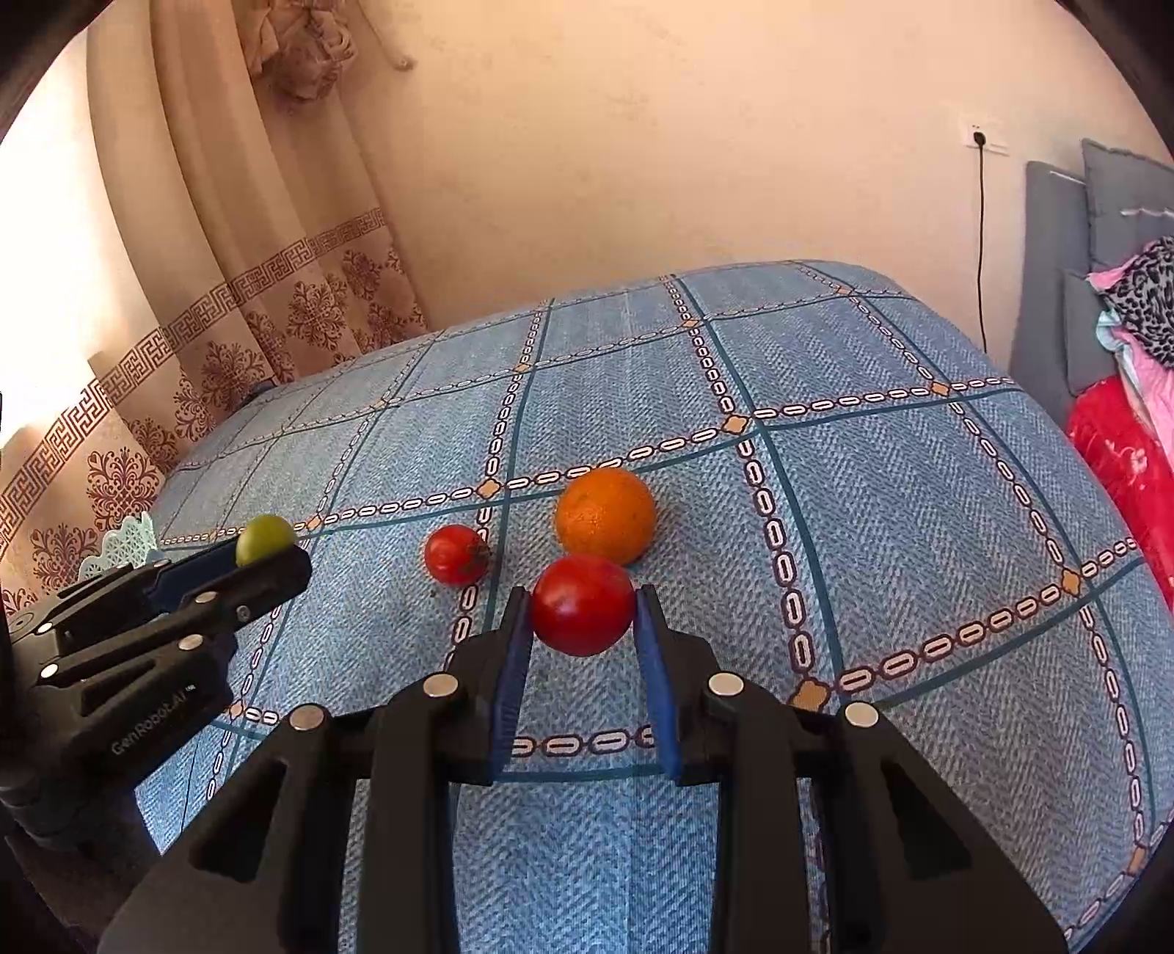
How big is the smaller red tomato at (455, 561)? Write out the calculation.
True span ≈ 2.7 cm
Opposite edges: (452, 588), (460, 525)
Apparent span = √((460 - 452)² + (588 - 525)²) = 64 px
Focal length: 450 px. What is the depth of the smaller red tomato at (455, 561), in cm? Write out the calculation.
Distance = focal length × true span / apparent span = 450 × 2.7 / 64 = 19.0 cm
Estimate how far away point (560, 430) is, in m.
0.25
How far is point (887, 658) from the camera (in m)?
0.11
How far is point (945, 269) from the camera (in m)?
0.78
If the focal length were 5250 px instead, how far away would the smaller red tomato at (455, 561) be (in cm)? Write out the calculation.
Distance = focal length × true span / apparent span = 5250 × 2.7 / 64 = 221.5 cm
